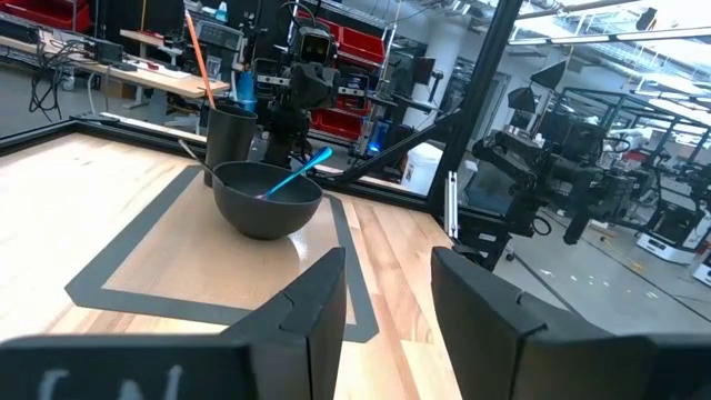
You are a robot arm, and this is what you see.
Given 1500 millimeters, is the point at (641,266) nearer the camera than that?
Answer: No.
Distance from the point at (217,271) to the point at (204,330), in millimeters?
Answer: Roughly 93 millimeters.
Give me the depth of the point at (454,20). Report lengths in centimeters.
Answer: About 441.4 centimeters from the camera.
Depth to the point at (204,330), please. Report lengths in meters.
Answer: About 0.317 meters from the camera.
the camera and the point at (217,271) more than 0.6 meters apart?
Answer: No.
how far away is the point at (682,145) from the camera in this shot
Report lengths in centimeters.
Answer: 381.0 centimeters or so.
